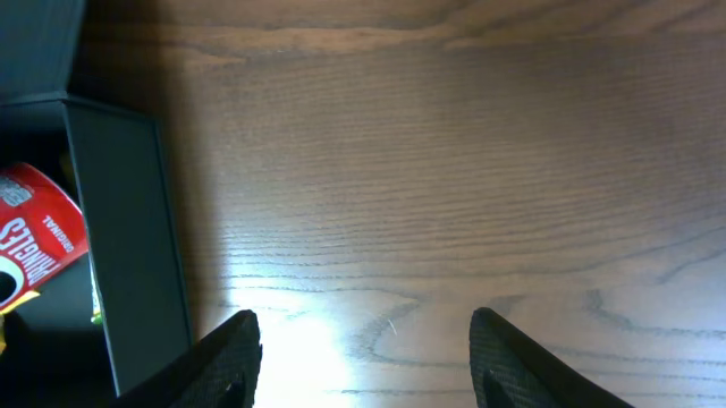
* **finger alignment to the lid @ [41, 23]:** 16.7 cm left, 7.7 cm up.
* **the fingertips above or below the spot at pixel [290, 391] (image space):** Above.
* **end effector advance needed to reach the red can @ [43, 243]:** 10.5 cm.
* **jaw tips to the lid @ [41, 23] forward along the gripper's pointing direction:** 13.9 cm.
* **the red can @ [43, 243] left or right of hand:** Left.
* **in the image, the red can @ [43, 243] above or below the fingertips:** Above.
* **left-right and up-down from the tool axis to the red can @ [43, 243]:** 17.9 cm left, 3.6 cm down.
